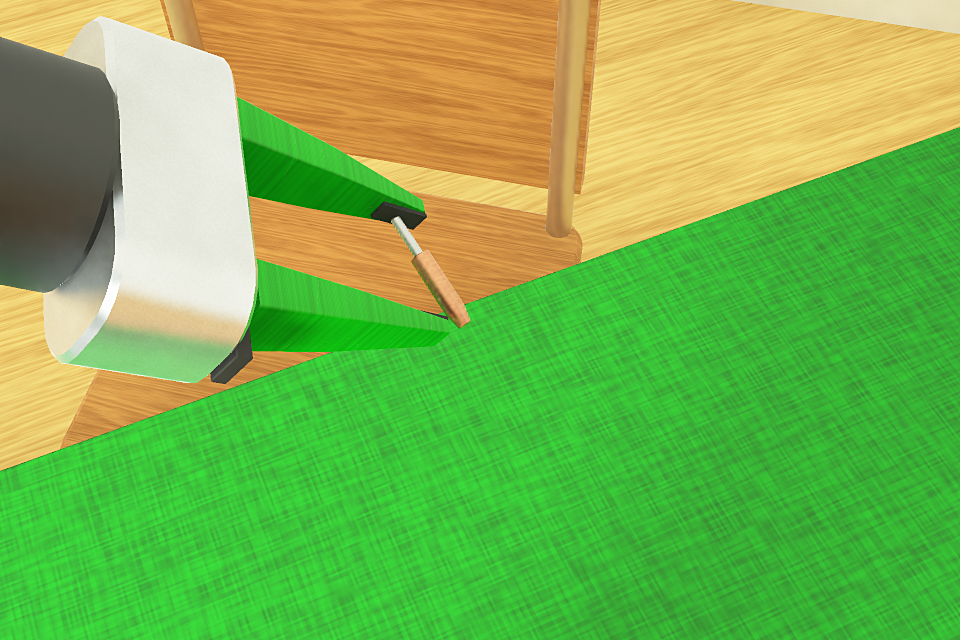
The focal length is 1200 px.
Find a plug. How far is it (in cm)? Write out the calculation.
Location: (433, 277)
Edge pixels: (394, 217), (464, 324)
Span in the image = √((464 - 394)² + (324 - 217)²) = 128 px
True span ≈ 5.0 cm
Distance = focal length × true span / span in the image = 1200 × 5.0 / 128 = 46.9 cm
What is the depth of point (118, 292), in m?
0.341
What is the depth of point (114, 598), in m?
0.616
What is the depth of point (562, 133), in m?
1.152
